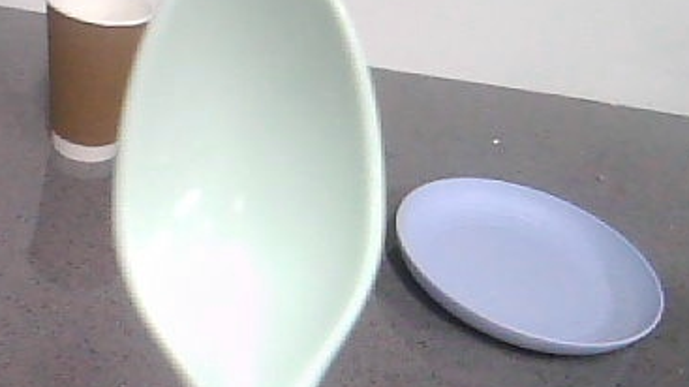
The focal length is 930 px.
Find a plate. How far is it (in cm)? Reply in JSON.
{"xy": [530, 267], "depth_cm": 79.8}
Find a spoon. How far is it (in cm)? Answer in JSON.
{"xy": [250, 186], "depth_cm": 14.0}
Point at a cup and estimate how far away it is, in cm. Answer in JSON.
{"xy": [100, 17], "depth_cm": 78.6}
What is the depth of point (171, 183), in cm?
13.9
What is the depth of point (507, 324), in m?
0.728
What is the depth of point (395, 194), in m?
0.863
